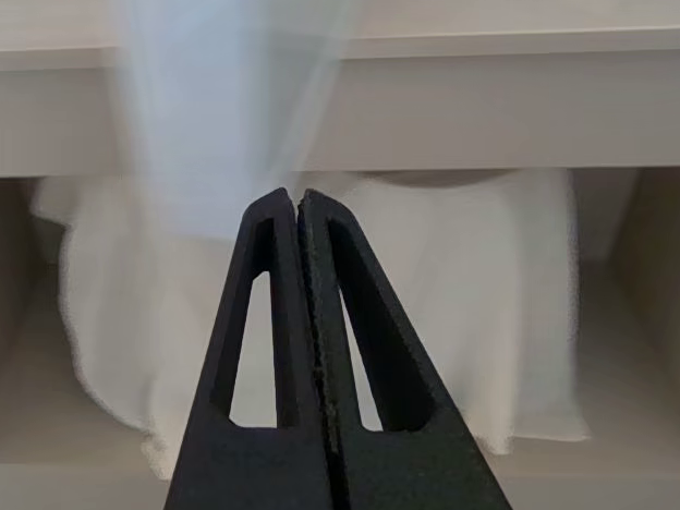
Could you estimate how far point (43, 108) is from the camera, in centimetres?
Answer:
45.7 cm
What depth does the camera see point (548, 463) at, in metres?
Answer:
0.796 m
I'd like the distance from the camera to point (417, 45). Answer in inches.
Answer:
17.5 in
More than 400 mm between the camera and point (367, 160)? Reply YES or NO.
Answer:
YES
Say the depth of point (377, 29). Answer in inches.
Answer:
17.6 in
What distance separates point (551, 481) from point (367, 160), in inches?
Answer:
18.5 in
